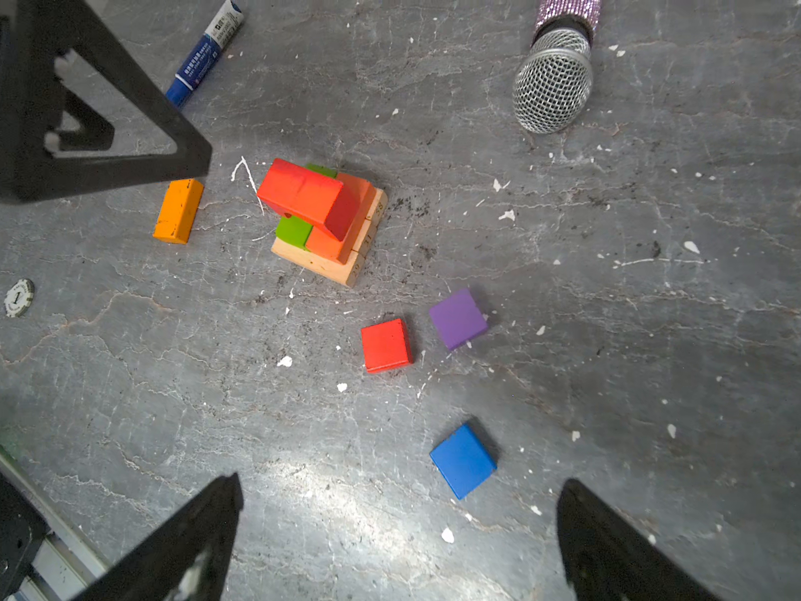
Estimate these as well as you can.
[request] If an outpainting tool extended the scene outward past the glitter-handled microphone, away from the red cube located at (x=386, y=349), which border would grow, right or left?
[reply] right
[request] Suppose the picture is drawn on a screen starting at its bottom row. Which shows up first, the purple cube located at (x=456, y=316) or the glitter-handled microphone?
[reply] the purple cube
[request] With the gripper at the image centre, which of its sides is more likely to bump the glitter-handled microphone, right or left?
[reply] right
